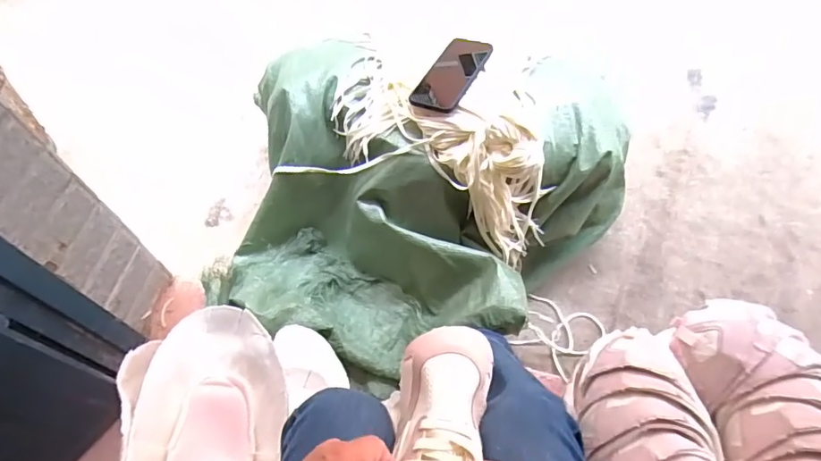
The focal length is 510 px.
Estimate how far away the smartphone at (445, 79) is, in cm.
84.3
